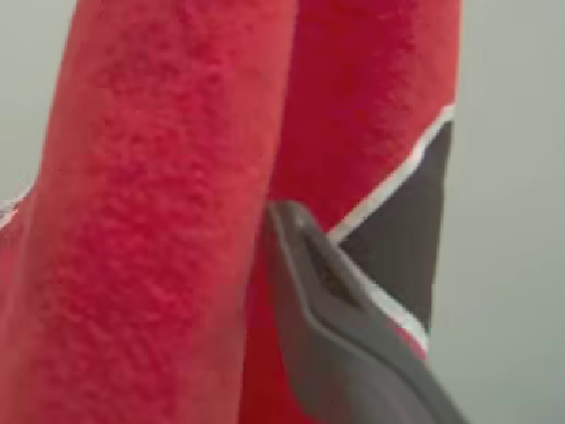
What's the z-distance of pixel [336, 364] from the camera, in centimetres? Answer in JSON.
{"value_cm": 8.4}
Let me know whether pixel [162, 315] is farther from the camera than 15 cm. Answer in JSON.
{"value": false}
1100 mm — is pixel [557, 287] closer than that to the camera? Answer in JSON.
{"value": true}
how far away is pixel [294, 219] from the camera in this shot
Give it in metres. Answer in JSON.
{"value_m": 0.108}
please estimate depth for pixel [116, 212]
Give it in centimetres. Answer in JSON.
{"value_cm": 9.6}
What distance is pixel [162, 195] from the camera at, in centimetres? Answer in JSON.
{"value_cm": 9.7}
